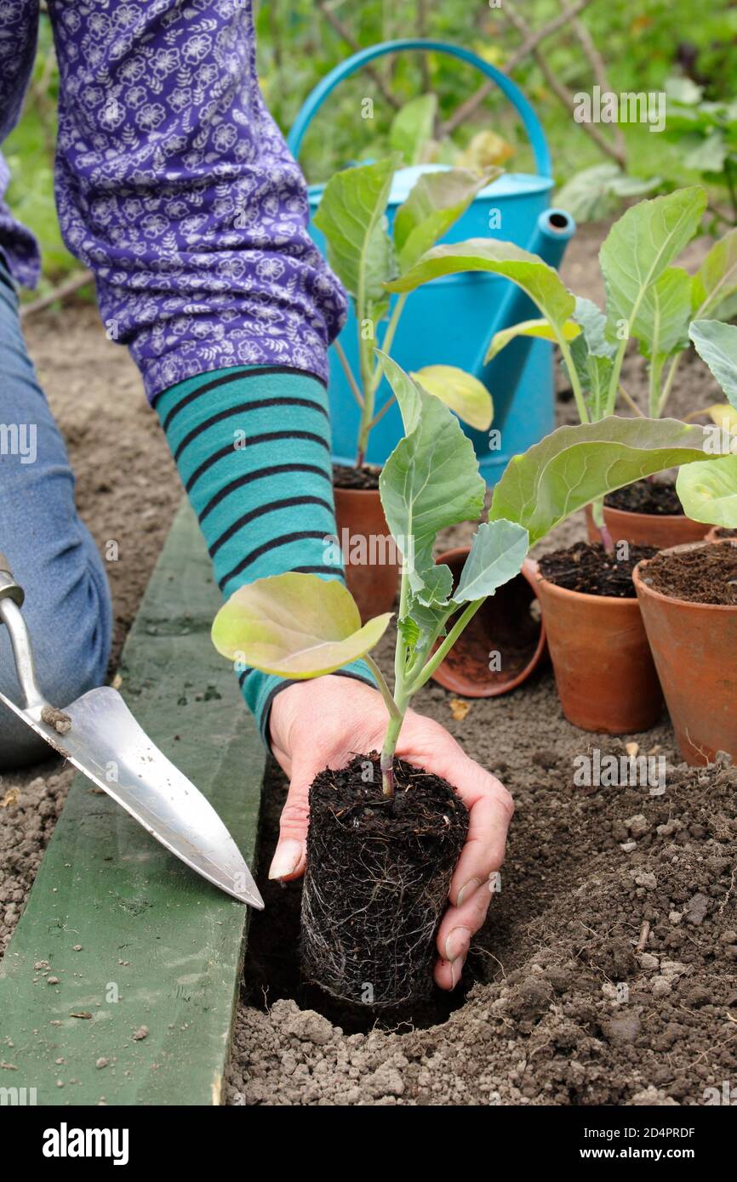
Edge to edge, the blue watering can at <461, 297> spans 0.16 m.
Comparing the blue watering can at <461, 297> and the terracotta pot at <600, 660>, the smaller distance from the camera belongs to the terracotta pot.
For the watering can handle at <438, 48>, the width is 0.17 m.
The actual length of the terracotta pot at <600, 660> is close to 0.11 m.
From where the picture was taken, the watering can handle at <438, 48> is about 1.42 m away.
